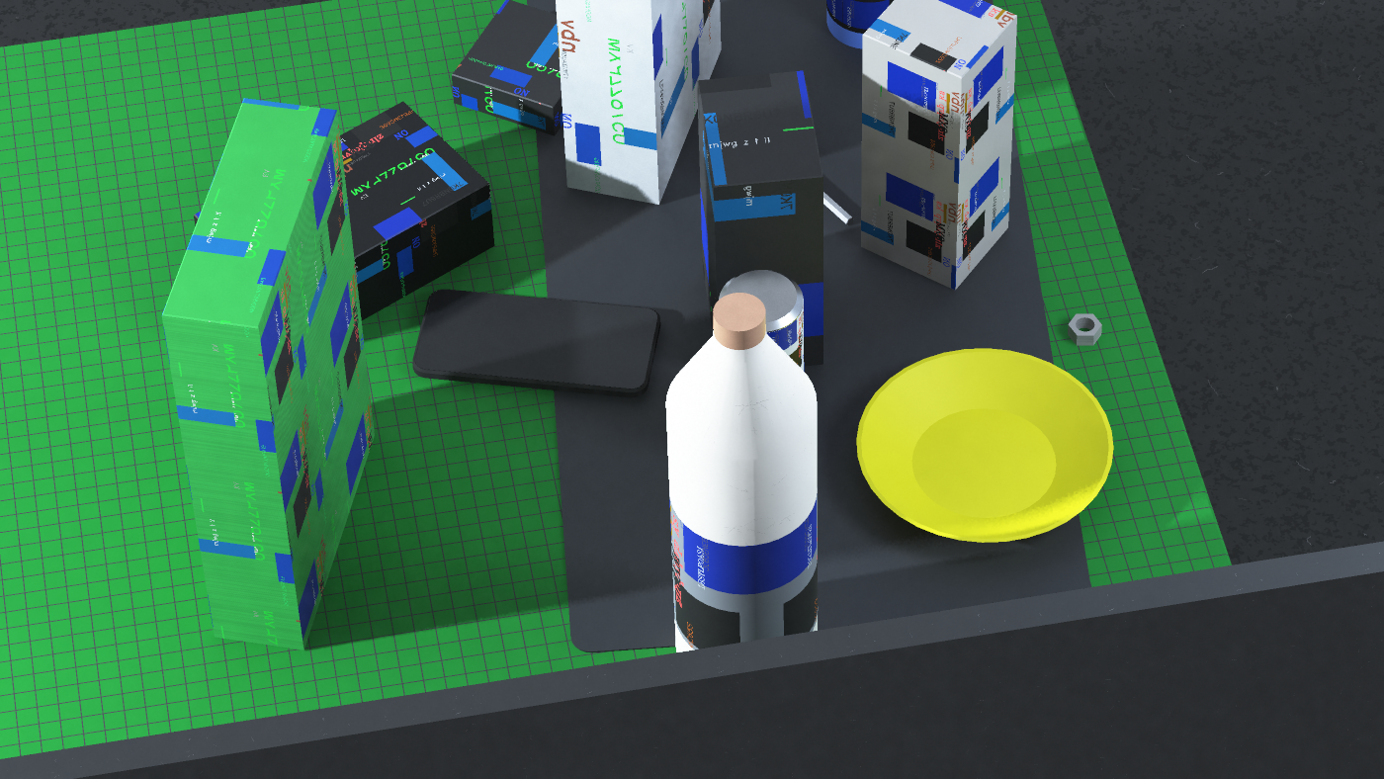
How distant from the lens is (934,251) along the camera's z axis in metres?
2.988

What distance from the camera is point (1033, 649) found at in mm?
2393

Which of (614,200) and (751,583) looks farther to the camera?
(614,200)

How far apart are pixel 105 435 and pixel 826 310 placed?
0.481 metres

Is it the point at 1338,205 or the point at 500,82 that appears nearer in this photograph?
the point at 500,82

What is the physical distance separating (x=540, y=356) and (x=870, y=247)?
23.9cm

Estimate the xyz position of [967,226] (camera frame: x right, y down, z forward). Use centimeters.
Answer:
(18.1, -10.7, 297.3)

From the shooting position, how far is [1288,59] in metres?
4.020

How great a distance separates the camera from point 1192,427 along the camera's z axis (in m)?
3.736

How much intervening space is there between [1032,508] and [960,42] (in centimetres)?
30.0

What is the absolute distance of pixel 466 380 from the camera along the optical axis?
295.6 cm

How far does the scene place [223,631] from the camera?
2.817 meters

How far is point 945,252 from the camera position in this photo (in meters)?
2.982

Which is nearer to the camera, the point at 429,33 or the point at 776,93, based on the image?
the point at 776,93

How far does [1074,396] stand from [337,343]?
0.482 metres

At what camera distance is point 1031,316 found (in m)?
2.987

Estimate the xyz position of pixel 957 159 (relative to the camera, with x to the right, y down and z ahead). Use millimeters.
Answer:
(171, -148, 2911)
